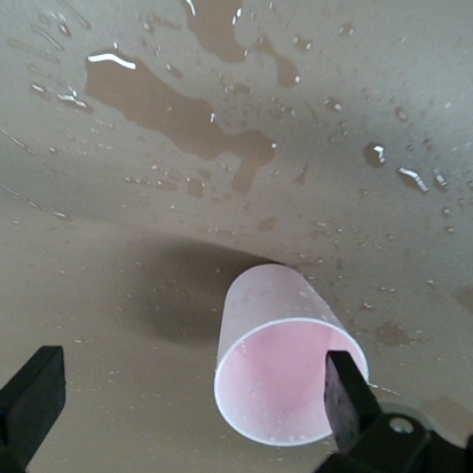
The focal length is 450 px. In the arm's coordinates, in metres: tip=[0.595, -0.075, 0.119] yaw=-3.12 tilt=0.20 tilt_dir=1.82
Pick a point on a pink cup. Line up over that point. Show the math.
Pink cup: at (280, 309)
Spot straight below the gripper: (197, 249)
Gap right in the picture ≈ 0.041 m
Gap up in the picture ≈ -0.006 m
Picture right, in the arm's axes = (cos(yaw), sin(yaw)) = (cos(-3.12), sin(-3.12)) = (-1.000, -0.022)
Picture up, in the arm's axes = (-sin(yaw), cos(yaw)) = (0.022, -1.000)
Move = gap right × picture right + gap up × picture up = 0.041 × (-1.000, -0.022) + (-0.006) × (0.022, -1.000) = (-0.041, 0.005) m
Goal = tip + move = (0.595, -0.075) + (-0.041, 0.005) = (0.554, -0.070) m
Distance to move = √((-0.041)² + 0.005²) = 0.041 m
Lined up before moving (within 0.02 m)? 0.041 ≥ 0.02, so no
